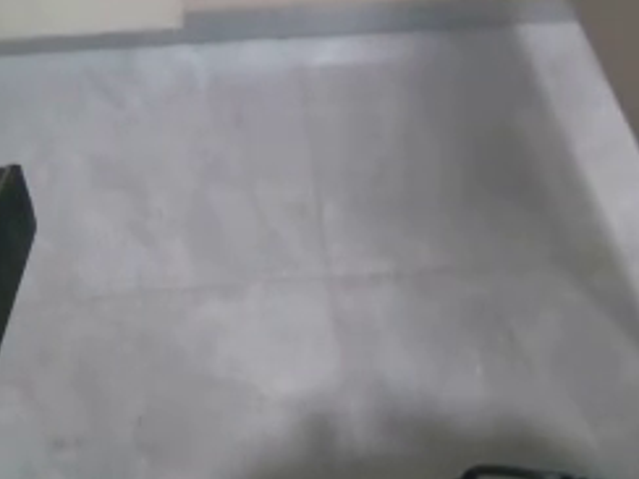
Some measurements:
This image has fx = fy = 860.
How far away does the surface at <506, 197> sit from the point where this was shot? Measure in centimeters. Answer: 88.0cm
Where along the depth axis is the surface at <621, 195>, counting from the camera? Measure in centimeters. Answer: 90.1cm
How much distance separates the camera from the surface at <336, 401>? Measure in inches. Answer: 30.8in
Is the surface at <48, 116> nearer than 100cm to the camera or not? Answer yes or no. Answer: Yes
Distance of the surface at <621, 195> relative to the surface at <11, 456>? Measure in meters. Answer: 0.649m
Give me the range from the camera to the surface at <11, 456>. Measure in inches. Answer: 28.7in
